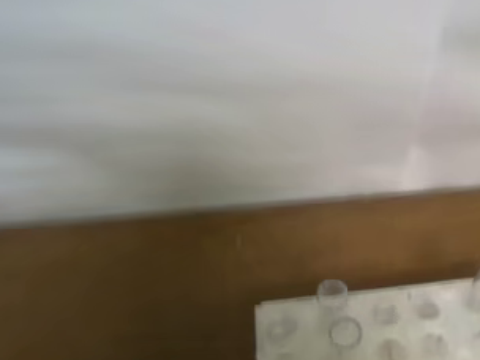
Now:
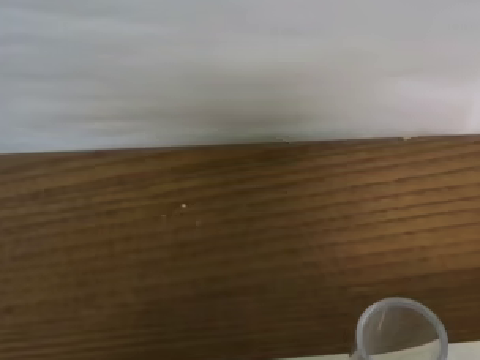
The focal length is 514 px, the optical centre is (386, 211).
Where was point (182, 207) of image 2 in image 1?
[237, 242]
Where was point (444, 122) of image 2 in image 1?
[387, 185]
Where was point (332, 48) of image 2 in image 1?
[322, 151]
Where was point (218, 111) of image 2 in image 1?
[256, 186]
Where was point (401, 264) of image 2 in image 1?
[364, 269]
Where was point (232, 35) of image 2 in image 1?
[269, 148]
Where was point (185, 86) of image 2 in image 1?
[240, 173]
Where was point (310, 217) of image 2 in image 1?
[311, 244]
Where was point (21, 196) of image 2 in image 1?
[144, 239]
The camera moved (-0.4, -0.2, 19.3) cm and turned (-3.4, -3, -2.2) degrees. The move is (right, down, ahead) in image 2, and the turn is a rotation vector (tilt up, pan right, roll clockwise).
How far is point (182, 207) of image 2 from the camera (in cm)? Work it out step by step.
Match in image 1: (237, 242)
Lens distortion: small
With the camera's turn undone = (237, 242) rotated by (3.4, 3, 2.2) degrees = (265, 206)
Shift in x = 265 - 182 = 83 px
Pixels from centre = 265 - 386 = -121 px
Depth = (focal length * move right - pixels from centre * move ahead) / shift = (514 * (-0.4) - (-121) * 19.3) / 83 = (-205.6 - (-2335.3)) / 83 = 2129.7 / 83 = 25.7 cm
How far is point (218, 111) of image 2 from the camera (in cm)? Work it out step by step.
Match in image 1: (256, 186)
Lens distortion: small
With the camera's turn undone = (256, 186) rotated by (3.4, 3, 2.2) degrees = (285, 151)
Shift in x = 285 - 218 = 67 px
Pixels from centre = 285 - 386 = -101 px
Depth = (focal length * move right - pixels from centre * move ahead) / shift = (514 * (-0.4) - (-101) * 19.3) / 67 = (-205.6 - (-1949.3)) / 67 = 1743.7 / 67 = 26.0 cm
